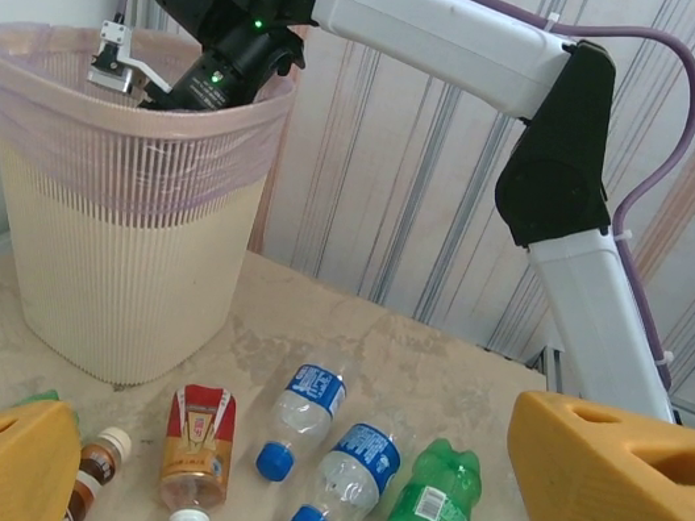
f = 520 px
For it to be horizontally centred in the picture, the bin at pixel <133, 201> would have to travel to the right.
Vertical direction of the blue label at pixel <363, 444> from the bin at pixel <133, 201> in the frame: down
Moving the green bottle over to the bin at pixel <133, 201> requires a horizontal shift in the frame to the left.
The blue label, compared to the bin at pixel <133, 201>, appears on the right side in the image.
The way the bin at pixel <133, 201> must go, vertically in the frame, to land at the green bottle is down.
